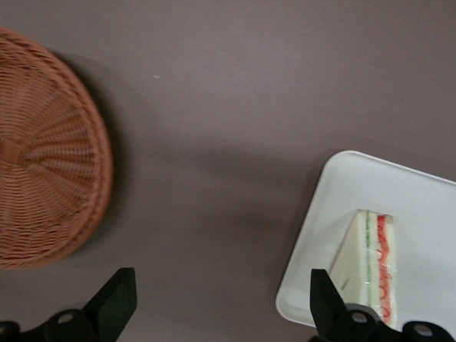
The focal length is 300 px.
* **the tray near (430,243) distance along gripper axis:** 24.3 cm.
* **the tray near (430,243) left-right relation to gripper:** Right.
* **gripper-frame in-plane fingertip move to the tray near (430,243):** 27.2 cm to the right / 8.3 cm down.
